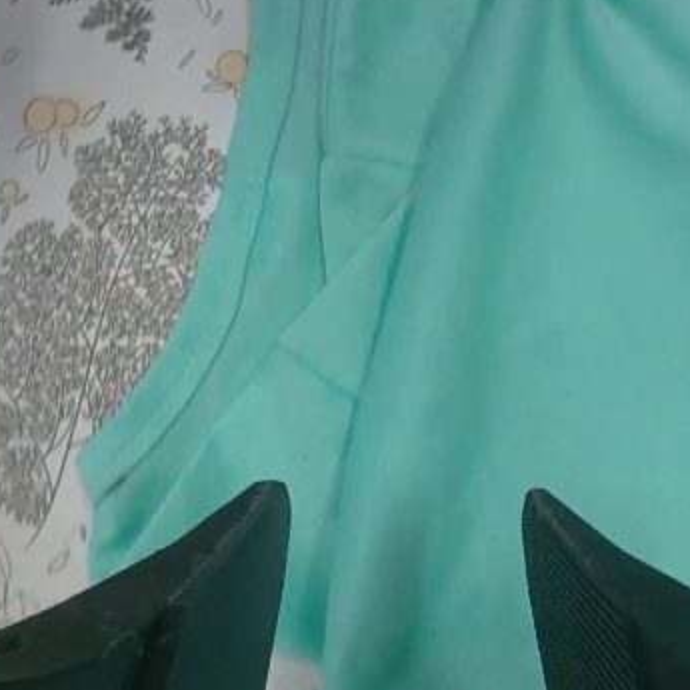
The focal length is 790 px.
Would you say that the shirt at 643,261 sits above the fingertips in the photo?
yes
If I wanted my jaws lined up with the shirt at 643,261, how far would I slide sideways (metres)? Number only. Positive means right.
+0.066
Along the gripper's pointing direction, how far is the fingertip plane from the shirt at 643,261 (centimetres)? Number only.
8.7
